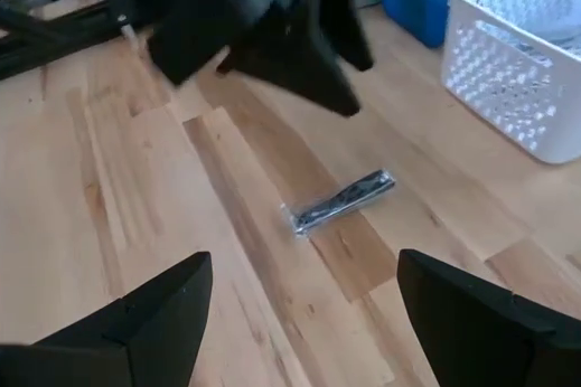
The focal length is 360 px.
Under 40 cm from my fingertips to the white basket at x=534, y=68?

yep

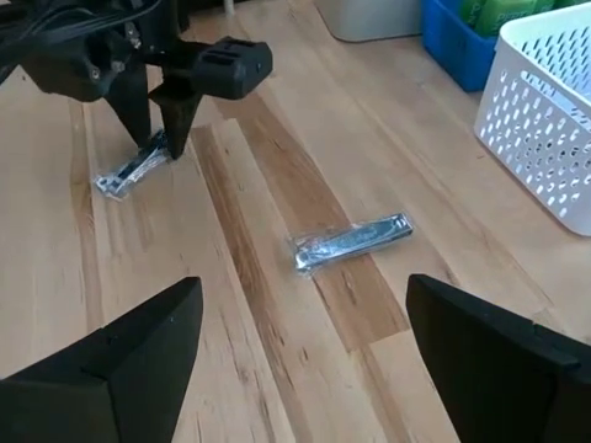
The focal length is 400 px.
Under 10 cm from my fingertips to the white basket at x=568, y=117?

nope

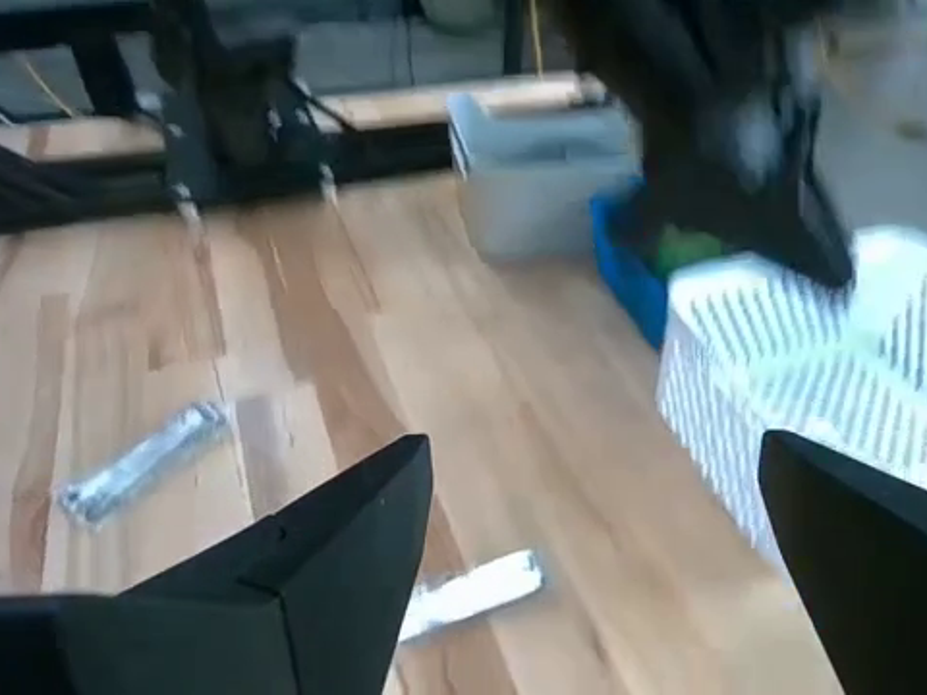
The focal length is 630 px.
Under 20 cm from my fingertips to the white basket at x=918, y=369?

nope

